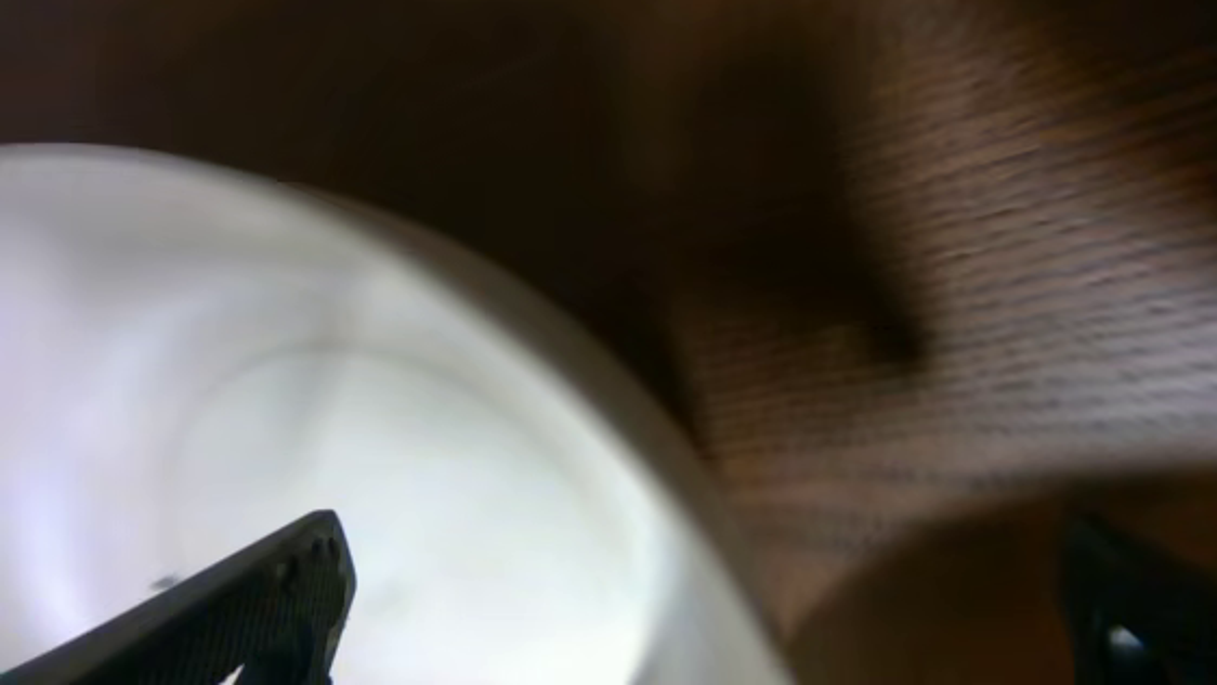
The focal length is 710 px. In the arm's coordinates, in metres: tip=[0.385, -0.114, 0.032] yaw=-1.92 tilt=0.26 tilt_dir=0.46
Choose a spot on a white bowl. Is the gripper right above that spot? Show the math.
White bowl: at (276, 363)
Spot straight below the gripper: (727, 427)
Gap right in the image ≈ -0.099 m
Gap up in the image ≈ 0.005 m
Image right, in the arm's axes = (cos(yaw), sin(yaw)) = (cos(-1.92), sin(-1.92)) = (-0.342, -0.940)
Image up, in the arm's axes = (-sin(yaw), cos(yaw)) = (0.940, -0.342)
Move = gap right · image right + gap up · image up = -0.099 · (-0.342, -0.940) + 0.005 · (0.940, -0.342) = (0.039, 0.091) m
New position = tip + move = (0.385, -0.114) + (0.039, 0.091) = (0.424, -0.023) m
Length of the move = √(0.039² + 0.091²) = 0.099 m
Lined up (within 0.02 m)? 0.099 ≥ 0.02, so no
